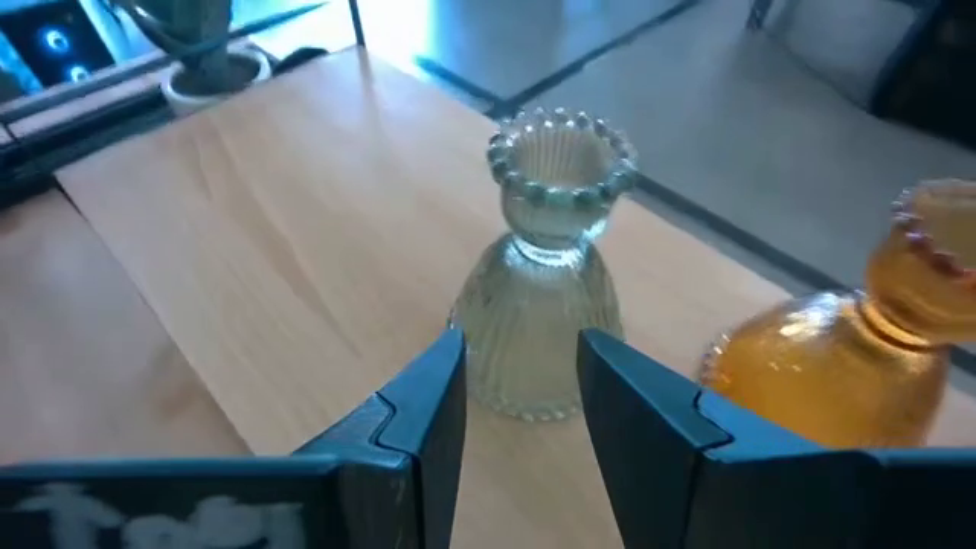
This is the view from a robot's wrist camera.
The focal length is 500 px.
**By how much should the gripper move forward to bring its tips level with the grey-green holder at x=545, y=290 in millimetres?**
37

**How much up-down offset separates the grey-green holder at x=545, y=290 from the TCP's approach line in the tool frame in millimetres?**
1 up

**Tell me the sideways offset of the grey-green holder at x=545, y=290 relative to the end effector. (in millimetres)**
7 to the right

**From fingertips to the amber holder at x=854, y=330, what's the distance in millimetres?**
96

